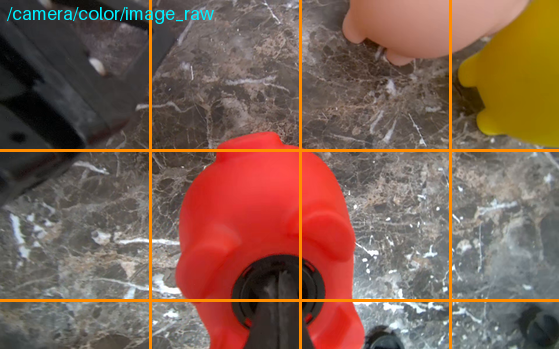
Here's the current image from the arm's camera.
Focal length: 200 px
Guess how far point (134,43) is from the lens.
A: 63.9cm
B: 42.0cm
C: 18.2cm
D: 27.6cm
C

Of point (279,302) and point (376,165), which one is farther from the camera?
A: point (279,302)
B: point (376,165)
B

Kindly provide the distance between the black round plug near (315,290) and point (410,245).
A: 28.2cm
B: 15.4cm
B

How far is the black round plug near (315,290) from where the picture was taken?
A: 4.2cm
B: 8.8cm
B

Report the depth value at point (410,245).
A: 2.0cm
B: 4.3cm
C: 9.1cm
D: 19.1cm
D

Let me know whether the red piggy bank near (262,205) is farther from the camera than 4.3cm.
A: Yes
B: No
A

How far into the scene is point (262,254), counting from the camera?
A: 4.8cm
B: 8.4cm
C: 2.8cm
B

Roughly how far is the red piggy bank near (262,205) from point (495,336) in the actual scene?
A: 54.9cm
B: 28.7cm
B

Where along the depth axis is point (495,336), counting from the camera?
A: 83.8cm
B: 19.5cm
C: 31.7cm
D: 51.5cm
B

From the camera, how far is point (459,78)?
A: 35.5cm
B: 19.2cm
B

